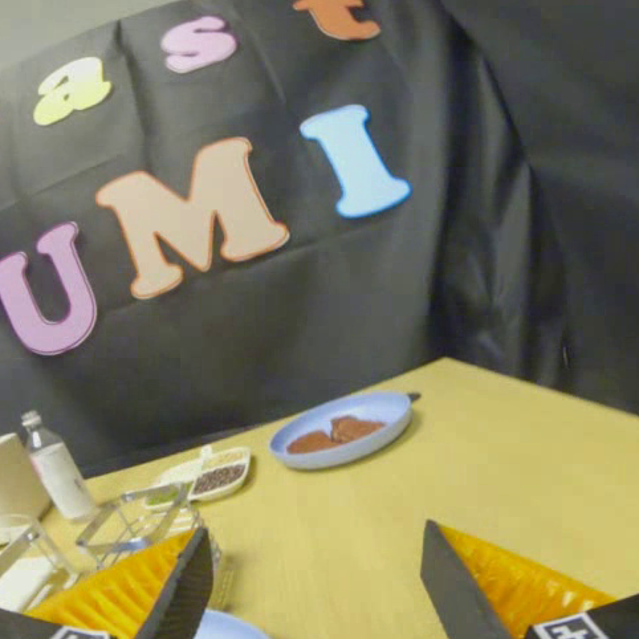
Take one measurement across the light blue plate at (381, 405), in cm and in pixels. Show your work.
Physical span ≈ 19.6 cm
Edges: (271, 451), (410, 411)
Span in the image = √((410 - 271)² + (451 - 411)²) = 145 px
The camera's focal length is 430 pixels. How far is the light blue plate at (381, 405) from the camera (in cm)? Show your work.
Depth = focal length × physical span / span in the image = 430 × 19.6 / 145 = 58.1 cm
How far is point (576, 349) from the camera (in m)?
0.875
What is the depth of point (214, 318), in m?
0.924
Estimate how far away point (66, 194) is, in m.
0.859
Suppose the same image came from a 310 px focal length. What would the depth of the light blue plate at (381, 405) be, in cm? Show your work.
Depth = focal length × physical span / span in the image = 310 × 19.6 / 145 = 41.9 cm
